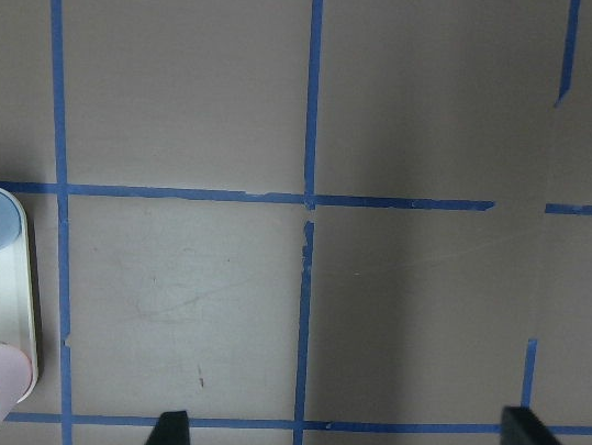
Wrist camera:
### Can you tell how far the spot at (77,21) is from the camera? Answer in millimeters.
478 millimeters

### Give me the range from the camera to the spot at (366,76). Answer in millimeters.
489 millimeters

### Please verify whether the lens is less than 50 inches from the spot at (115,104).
Yes

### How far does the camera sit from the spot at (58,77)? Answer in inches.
19.1 inches

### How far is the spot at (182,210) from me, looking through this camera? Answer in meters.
0.504 meters

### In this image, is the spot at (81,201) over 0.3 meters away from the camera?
Yes

